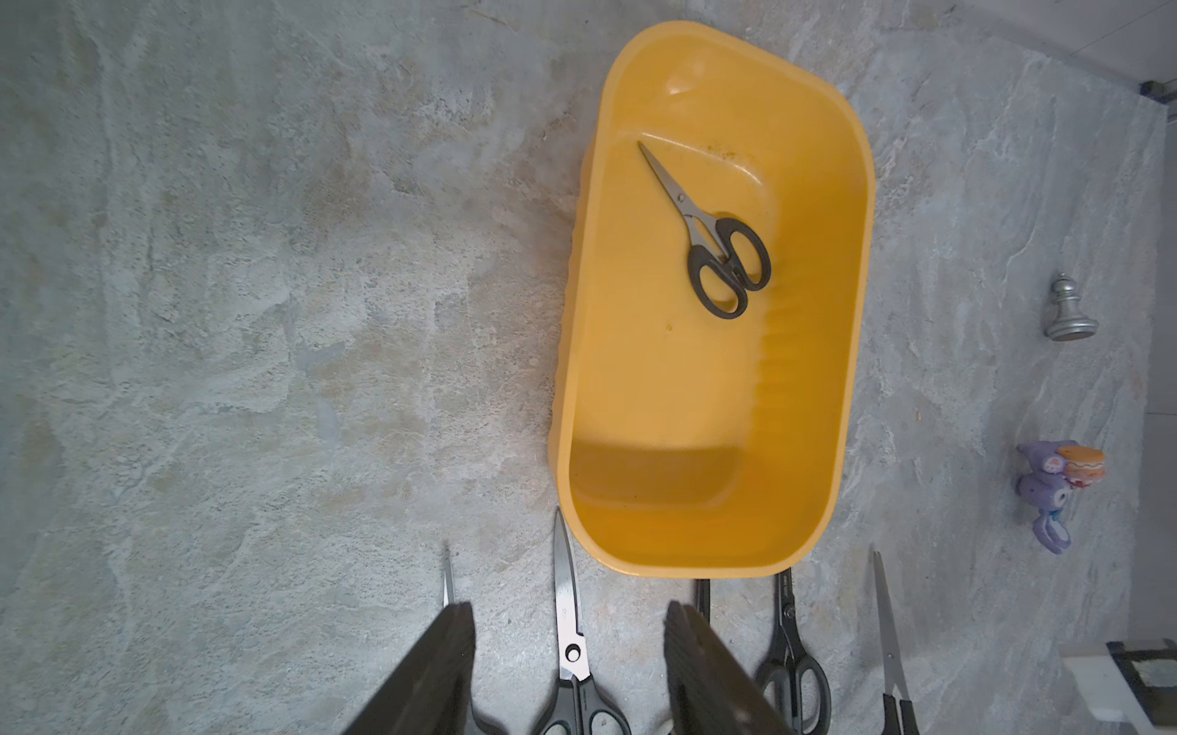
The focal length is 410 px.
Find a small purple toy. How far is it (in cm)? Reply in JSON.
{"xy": [1064, 465], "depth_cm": 35.1}
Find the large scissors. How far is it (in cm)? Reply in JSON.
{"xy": [725, 264], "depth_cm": 26.2}
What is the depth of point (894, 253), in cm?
31.2
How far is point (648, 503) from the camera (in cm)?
25.9
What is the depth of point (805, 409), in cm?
24.6
